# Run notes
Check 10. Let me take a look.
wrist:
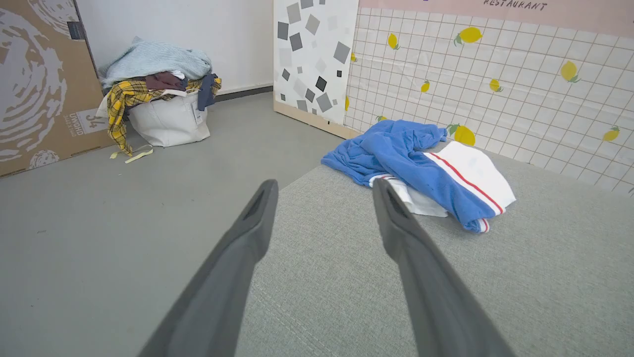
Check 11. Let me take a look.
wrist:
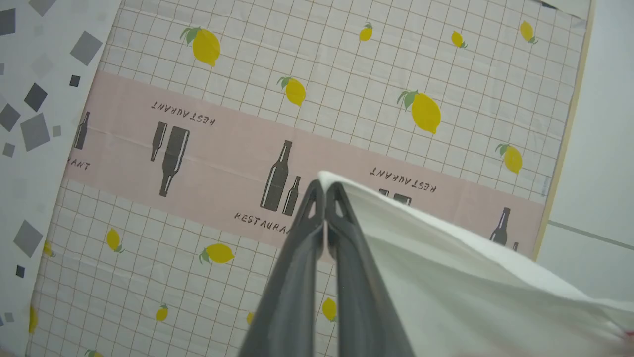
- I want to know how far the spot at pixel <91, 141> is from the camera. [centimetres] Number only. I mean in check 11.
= 60.6
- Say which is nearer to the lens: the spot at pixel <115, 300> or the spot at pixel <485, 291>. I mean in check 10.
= spot at pixel <485, 291>
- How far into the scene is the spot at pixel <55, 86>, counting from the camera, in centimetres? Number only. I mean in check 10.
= 92.6
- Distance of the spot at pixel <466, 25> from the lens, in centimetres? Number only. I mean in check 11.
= 61.4
